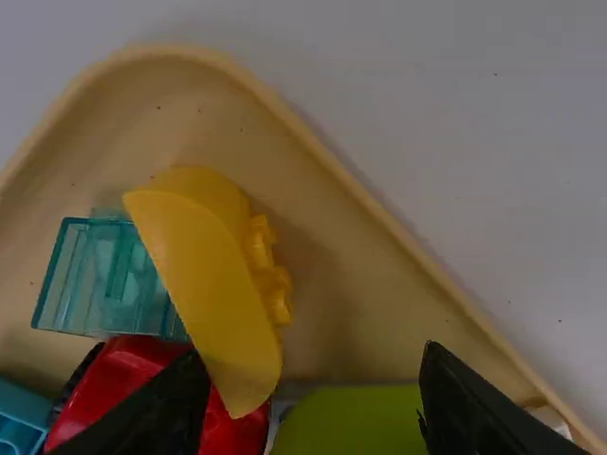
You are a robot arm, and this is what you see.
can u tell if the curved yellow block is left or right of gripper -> left
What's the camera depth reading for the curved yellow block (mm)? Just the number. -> 86
